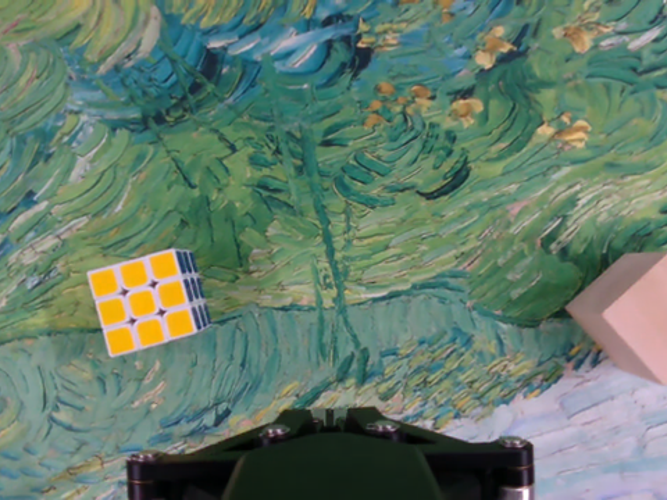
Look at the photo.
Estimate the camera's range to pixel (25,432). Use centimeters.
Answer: 43.7 cm from the camera.
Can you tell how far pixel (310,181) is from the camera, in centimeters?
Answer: Estimated at 44.4 cm.
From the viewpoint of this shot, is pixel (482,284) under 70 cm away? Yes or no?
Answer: Yes.
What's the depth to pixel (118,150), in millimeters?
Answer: That's 442 mm.
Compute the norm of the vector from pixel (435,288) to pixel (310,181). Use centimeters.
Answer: I get 11.7 cm.
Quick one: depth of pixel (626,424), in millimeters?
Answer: 445 mm or so.
